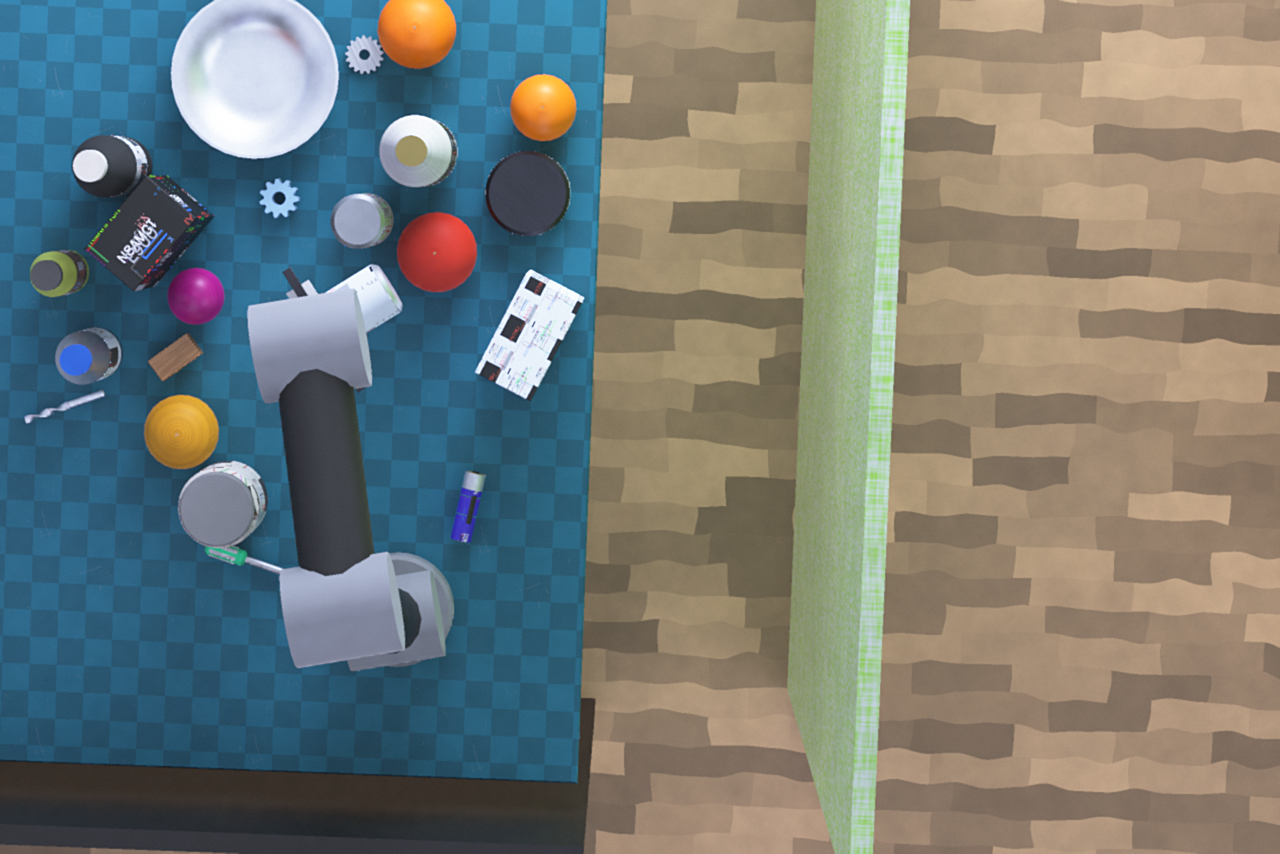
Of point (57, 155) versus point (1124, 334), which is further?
point (1124, 334)

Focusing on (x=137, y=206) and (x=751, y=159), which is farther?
(x=751, y=159)

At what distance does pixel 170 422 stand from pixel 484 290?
342mm

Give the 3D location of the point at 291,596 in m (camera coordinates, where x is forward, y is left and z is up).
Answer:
(3.182, 0.296, -0.144)

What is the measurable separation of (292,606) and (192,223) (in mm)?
581

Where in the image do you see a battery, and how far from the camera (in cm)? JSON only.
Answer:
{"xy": [468, 506], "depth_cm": 377.2}

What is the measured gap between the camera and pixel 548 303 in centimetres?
362.5

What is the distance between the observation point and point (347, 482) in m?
3.21

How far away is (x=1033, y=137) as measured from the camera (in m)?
4.61

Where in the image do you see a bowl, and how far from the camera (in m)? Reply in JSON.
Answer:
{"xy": [254, 76], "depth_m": 3.760}

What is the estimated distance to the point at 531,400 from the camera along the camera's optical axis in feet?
12.42

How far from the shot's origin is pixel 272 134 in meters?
3.75

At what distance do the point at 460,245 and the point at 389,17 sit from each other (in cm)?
23.5

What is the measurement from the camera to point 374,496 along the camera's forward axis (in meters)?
3.79

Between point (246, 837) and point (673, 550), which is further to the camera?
point (673, 550)

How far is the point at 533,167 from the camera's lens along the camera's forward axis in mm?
3735

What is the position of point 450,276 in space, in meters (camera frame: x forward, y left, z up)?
(3.713, 0.188, 0.149)

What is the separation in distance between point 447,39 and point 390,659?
0.61 m

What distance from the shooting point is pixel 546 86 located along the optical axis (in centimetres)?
371.0
